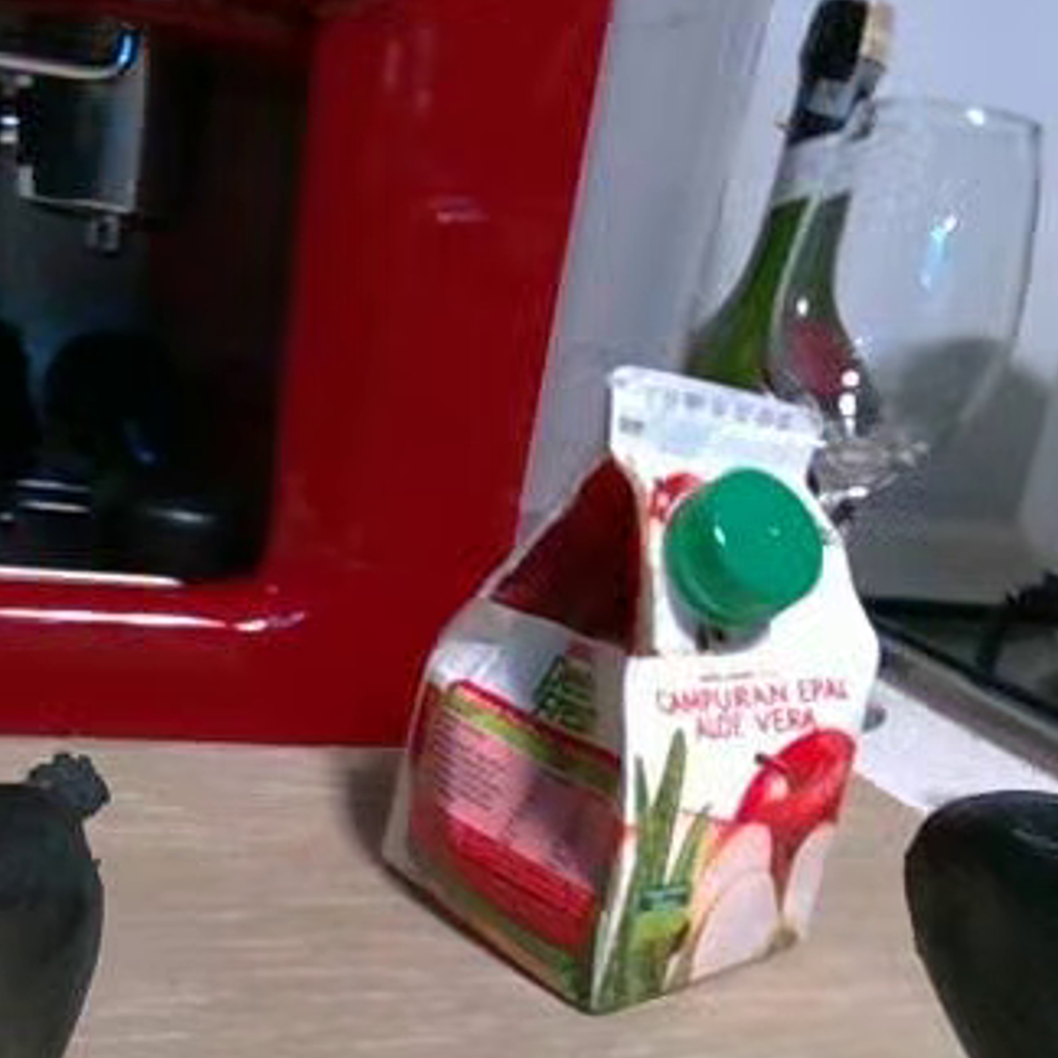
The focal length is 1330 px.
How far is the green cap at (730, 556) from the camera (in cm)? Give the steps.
Actual size ~ 3.0 cm
Endpoints: (677, 592), (805, 507)
Size in the image = sqrt((805 - 677)**2 + (592 - 507)**2) = 154 px
Distance = focal length * actual size / size in the image = 1330 * 3.0 / 154 = 25.9 cm
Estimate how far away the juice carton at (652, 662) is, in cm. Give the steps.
Actual size ~ 12.0 cm
Endpoints: (566, 997), (723, 390)
Size in the image = sqrt((723 - 566)**2 + (997 - 390)**2) = 627 px
Distance = focal length * actual size / size in the image = 1330 * 12.0 / 627 = 25.5 cm
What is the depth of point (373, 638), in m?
0.348
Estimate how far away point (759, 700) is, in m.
0.256
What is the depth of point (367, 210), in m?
0.313
